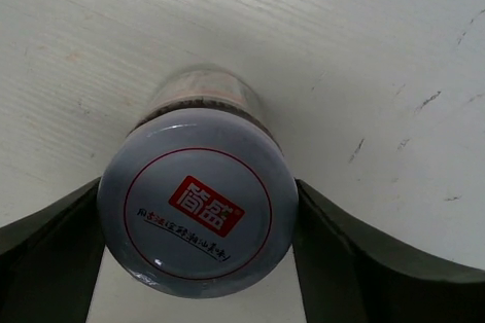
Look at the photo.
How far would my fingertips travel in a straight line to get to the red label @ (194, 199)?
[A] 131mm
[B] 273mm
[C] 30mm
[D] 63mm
[C] 30mm
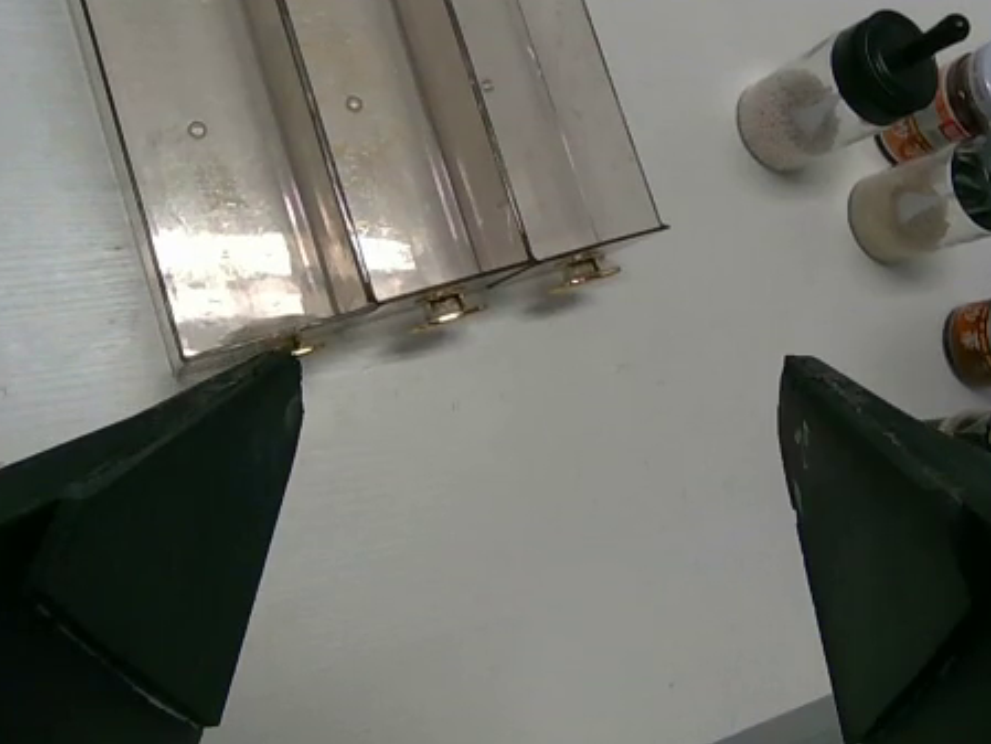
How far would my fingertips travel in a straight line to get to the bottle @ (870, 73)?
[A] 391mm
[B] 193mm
[A] 391mm
